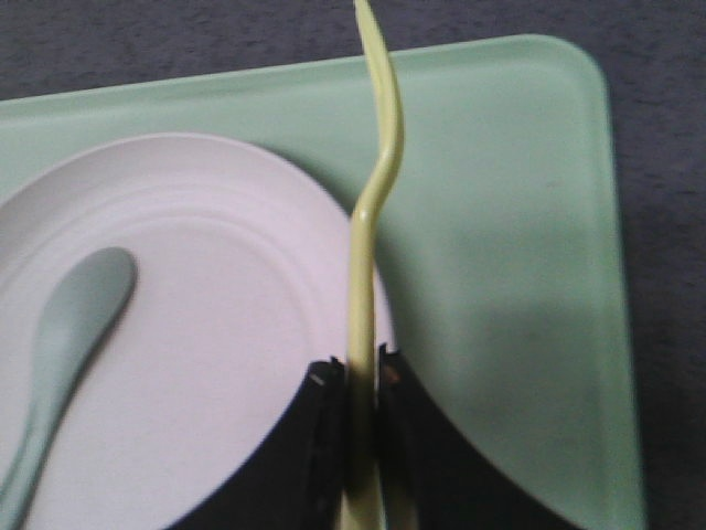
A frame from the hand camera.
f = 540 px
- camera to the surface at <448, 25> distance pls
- The depth is 27.2cm.
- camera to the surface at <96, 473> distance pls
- The depth is 23.3cm.
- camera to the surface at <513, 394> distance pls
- The depth is 21.0cm.
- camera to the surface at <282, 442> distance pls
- The depth is 8.1cm.
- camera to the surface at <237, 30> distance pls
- The depth is 30.1cm.
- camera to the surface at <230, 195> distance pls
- The depth is 25.1cm.
